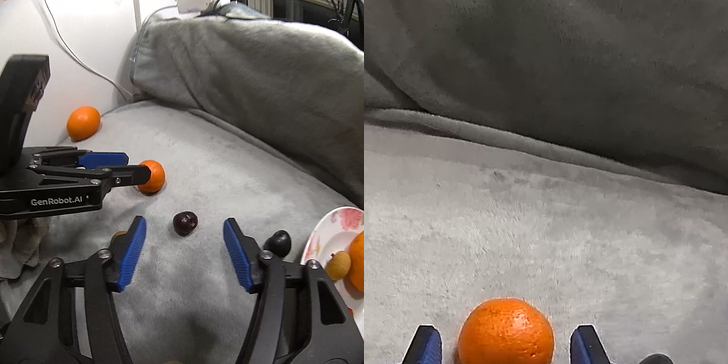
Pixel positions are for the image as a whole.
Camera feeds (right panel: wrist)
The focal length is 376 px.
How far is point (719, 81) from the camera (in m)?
0.221
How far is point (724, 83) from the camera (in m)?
0.222
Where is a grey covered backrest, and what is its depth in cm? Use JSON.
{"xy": [514, 16], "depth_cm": 19.8}
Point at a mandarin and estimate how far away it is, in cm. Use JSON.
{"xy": [506, 345], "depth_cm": 12.8}
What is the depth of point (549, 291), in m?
0.183
